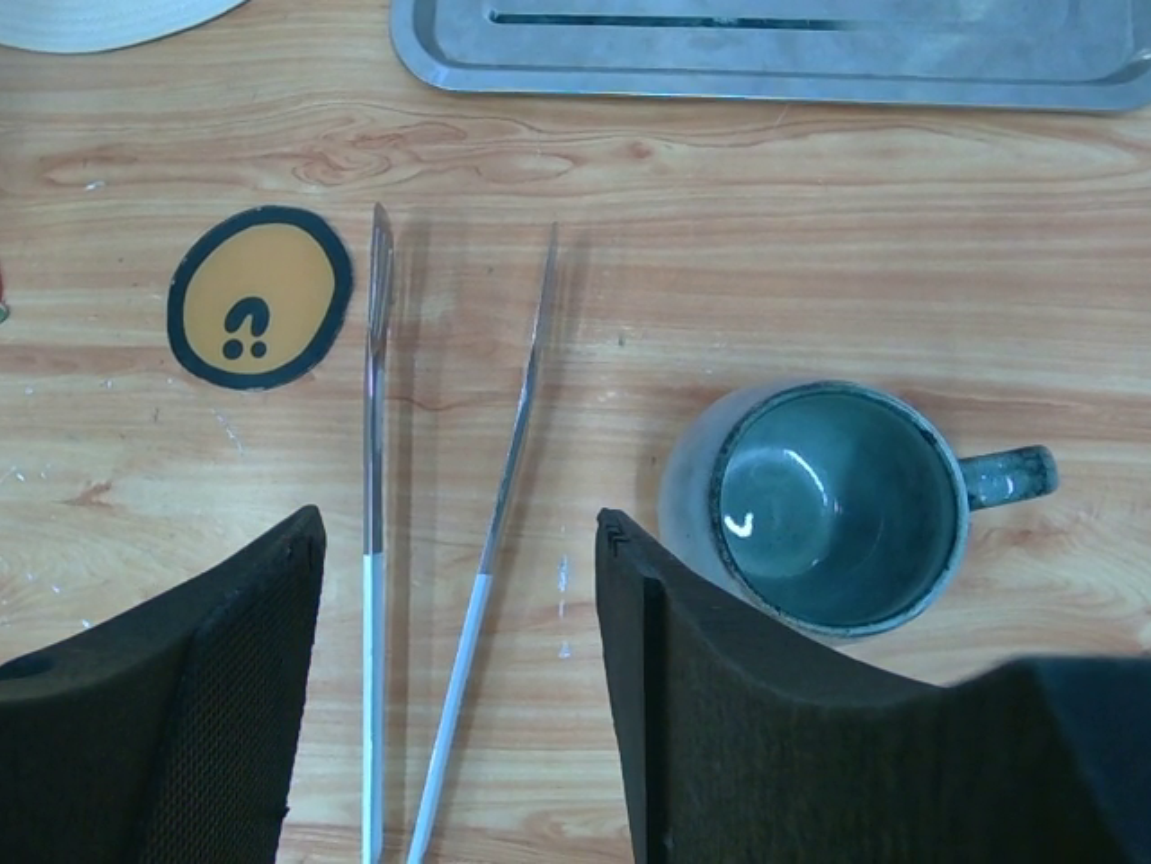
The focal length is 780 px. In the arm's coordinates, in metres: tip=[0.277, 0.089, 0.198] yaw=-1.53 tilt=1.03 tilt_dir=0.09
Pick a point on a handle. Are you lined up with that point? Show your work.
Handle: pixel (1011, 476)
Spot straight below the gripper: (513, 542)
Offset right in the image: about 0.164 m
Offset up in the image: about 0.019 m
Image right, in the arm's axes = (cos(yaw), sin(yaw)) = (cos(-1.53), sin(-1.53)) = (0.041, -0.999)
Image up, in the arm's axes = (-sin(yaw), cos(yaw)) = (0.999, 0.041)
Move = offset right * image right + offset up * image up = 0.164 * (0.041, -0.999) + 0.019 * (0.999, 0.041) = (0.026, -0.163) m
New position = tip + move = (0.277, 0.089) + (0.026, -0.163) = (0.303, -0.074) m
Distance to move = sqrt(0.026^2 + (-0.163)^2) = 0.165 m
Lined up (within 0.02 m)? 0.165 >= 0.02, so no
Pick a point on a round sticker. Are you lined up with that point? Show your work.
Round sticker: pixel (259, 297)
Spot straight below the gripper: (513, 542)
Offset right in the image: about -0.117 m
Offset up in the image: about 0.111 m
Image right, in the arm's axes = (cos(yaw), sin(yaw)) = (cos(-1.53), sin(-1.53)) = (0.041, -0.999)
Image up, in the arm's axes = (-sin(yaw), cos(yaw)) = (0.999, 0.041)
Move = offset right * image right + offset up * image up = -0.117 * (0.041, -0.999) + 0.111 * (0.999, 0.041) = (0.106, 0.121) m
New position = tip + move = (0.277, 0.089) + (0.106, 0.121) = (0.383, 0.210) m
Distance to move = sqrt(0.106^2 + 0.121^2) = 0.161 m
Lined up (within 0.02 m)? 0.161 >= 0.02, so no
